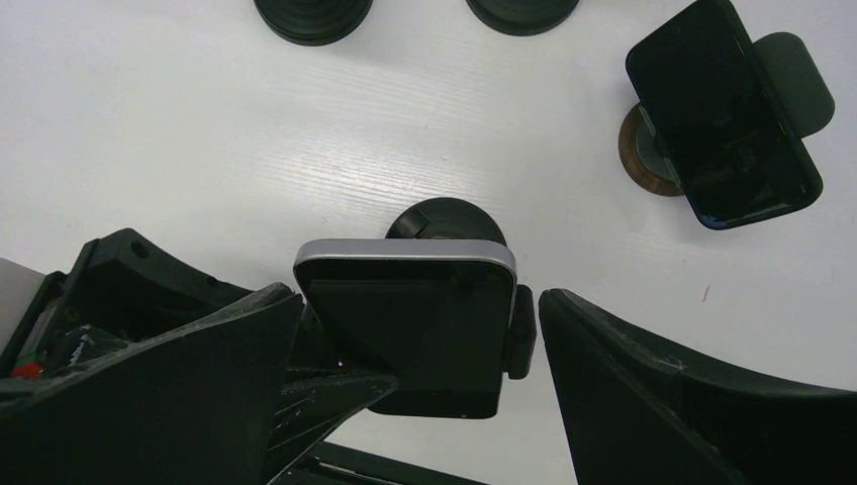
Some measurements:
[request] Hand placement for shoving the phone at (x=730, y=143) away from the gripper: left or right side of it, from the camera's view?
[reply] left
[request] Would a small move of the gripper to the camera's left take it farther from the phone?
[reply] yes
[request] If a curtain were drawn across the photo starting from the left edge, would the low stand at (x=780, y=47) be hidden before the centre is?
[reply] no
